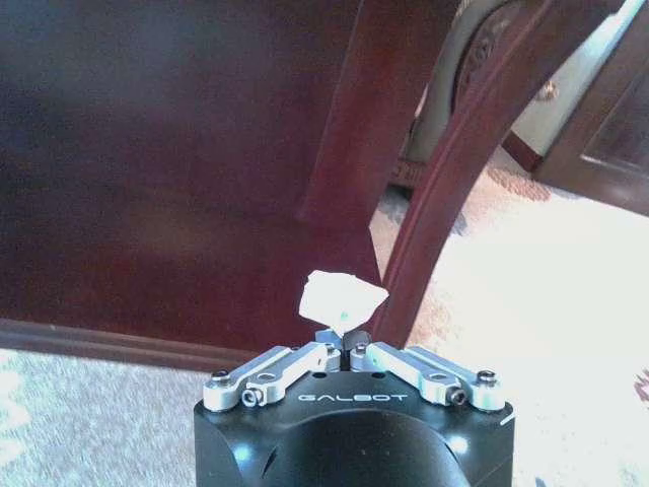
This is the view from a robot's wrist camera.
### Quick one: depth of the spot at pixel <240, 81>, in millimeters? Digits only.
626

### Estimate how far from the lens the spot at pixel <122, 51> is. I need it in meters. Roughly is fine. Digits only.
0.58

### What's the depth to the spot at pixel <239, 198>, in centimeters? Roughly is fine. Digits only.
75

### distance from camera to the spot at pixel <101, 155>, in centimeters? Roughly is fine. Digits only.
67

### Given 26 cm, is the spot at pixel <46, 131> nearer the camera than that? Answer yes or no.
No.

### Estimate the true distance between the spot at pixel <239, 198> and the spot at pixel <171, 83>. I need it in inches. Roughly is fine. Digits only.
9

